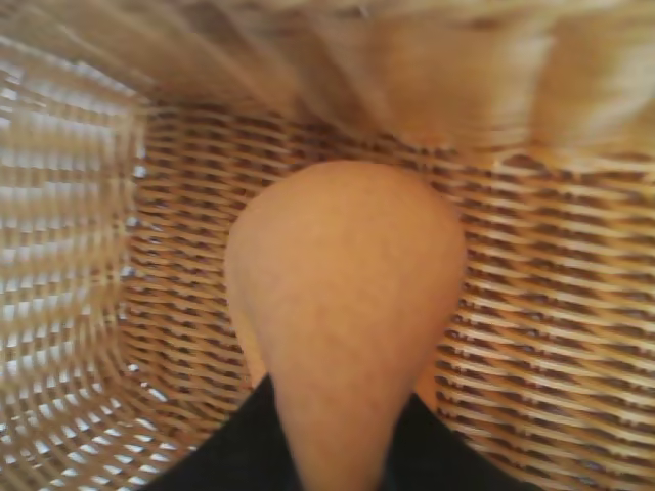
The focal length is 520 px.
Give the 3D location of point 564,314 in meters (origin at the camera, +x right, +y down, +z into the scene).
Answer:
(0.070, 0.024, 0.158)

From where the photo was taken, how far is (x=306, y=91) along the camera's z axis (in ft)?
0.51

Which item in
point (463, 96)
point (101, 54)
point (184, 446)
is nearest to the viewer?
point (184, 446)

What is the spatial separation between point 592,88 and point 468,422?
0.07m

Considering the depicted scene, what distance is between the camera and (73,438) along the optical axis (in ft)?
0.66

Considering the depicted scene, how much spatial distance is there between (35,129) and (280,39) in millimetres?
110

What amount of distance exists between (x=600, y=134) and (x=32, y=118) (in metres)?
0.18

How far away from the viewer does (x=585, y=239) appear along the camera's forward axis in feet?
0.51

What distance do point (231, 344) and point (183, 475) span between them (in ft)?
0.45

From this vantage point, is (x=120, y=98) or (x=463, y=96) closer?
(x=463, y=96)

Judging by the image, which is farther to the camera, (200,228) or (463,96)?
(200,228)

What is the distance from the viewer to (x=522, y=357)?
0.534ft

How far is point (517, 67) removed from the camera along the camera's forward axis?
10.8cm

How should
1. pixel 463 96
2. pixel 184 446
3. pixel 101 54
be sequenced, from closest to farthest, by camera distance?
pixel 184 446
pixel 463 96
pixel 101 54

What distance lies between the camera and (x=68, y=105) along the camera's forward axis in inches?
7.48

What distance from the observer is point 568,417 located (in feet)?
0.52

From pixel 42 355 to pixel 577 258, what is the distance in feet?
0.64

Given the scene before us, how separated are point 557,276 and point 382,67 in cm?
8.4

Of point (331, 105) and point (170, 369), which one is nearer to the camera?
point (331, 105)

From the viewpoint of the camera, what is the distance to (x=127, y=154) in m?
0.21

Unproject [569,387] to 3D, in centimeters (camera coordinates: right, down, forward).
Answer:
(7.1, 4.6, 15.8)

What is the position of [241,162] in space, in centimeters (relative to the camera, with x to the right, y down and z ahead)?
(-3.4, -2.7, 19.6)

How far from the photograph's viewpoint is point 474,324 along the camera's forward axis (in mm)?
168
